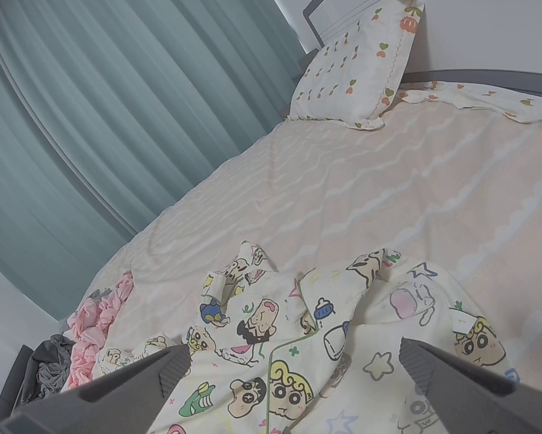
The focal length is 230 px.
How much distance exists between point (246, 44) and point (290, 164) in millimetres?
1172

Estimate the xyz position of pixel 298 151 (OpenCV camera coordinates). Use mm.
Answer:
(76, -183, 623)

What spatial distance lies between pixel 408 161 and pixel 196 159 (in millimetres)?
1345

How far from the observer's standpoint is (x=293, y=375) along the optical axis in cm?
15.6

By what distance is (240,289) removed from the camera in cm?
31.3

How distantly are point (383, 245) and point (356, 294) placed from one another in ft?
0.28

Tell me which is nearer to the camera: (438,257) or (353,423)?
(353,423)

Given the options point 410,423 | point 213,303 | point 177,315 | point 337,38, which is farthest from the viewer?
point 337,38

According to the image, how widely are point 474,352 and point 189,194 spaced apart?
1.23 meters

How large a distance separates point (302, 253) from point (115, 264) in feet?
3.98

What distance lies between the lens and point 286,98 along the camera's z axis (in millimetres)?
1464

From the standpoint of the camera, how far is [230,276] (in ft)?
1.14

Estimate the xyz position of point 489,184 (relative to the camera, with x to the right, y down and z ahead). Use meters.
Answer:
(0.255, -0.043, 0.196)

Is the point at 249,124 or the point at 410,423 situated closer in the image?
the point at 410,423

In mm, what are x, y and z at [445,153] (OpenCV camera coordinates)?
(262, -100, 280)

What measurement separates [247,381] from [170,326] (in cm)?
22.4

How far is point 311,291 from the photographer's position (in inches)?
7.89

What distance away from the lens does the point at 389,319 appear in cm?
15.6

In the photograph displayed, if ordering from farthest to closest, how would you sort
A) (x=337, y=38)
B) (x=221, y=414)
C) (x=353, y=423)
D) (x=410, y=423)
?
(x=337, y=38)
(x=221, y=414)
(x=353, y=423)
(x=410, y=423)

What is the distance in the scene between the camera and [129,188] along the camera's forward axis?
55.80 inches

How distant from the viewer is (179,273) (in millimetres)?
485

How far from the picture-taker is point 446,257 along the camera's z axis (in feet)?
0.56

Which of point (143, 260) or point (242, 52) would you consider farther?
point (242, 52)
